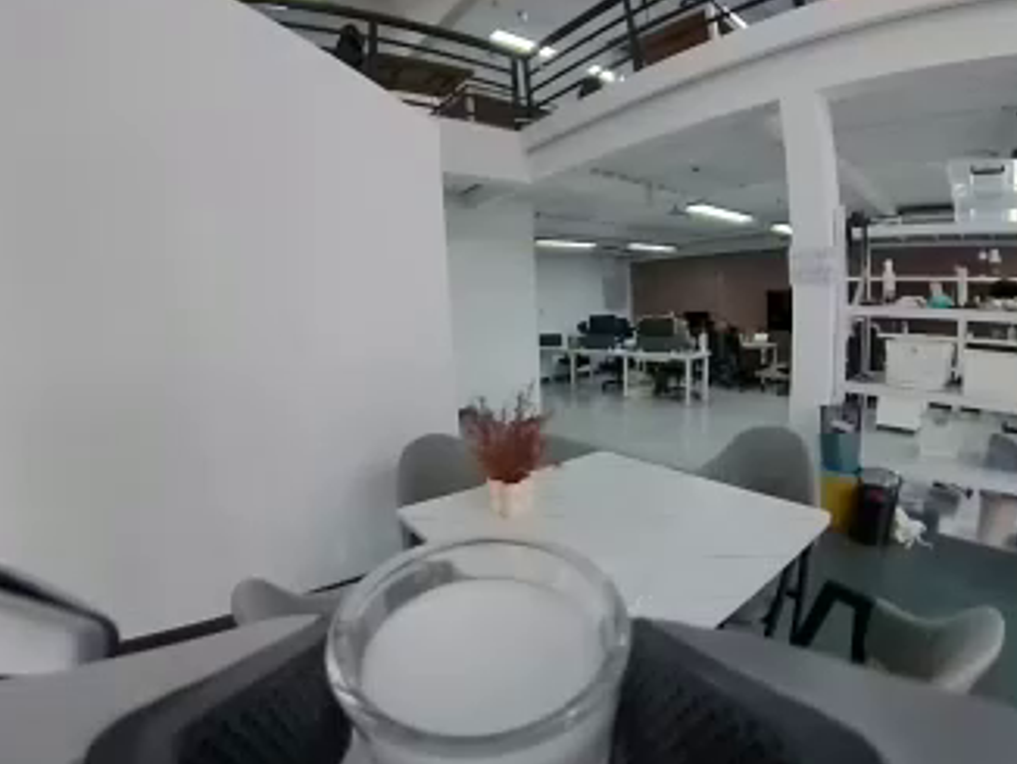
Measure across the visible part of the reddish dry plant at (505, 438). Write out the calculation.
Physical span ≈ 15.9 cm
Edge pixels: (472, 445), (545, 431)
Span in pixels = √((545 − 472)² + (445 − 431)²) = 74 px
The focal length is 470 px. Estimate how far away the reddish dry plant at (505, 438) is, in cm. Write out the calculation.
Depth = focal length × physical span ÷ span in pixels = 470 × 15.9 ÷ 74 = 101.0 cm
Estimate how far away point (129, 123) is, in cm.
106.6
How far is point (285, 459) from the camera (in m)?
1.500
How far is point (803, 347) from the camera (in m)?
2.274
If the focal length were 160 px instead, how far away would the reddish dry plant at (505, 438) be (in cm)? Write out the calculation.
Depth = focal length × physical span ÷ span in pixels = 160 × 15.9 ÷ 74 = 34.4 cm
